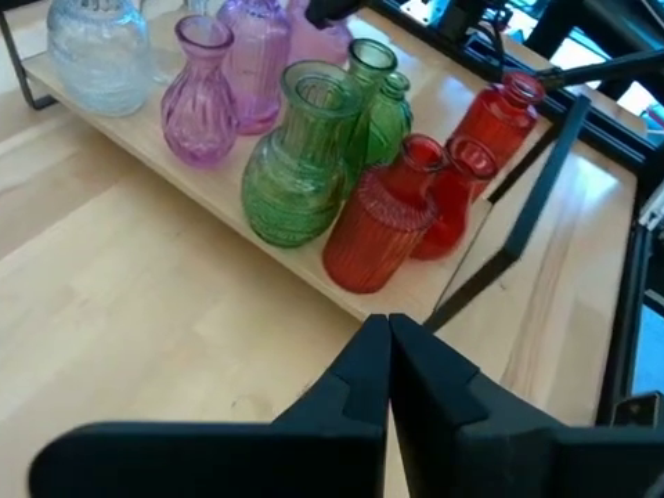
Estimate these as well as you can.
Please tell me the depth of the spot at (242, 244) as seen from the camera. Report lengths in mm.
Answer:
Its depth is about 396 mm.
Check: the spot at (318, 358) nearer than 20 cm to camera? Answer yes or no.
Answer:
No.
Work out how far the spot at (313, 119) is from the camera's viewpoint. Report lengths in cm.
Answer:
About 26.7 cm.
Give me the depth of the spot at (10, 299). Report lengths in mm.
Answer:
Looks like 319 mm.
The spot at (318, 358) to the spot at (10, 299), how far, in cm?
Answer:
About 22.6 cm, straight-line.
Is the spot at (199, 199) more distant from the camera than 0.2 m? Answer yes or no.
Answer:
Yes.
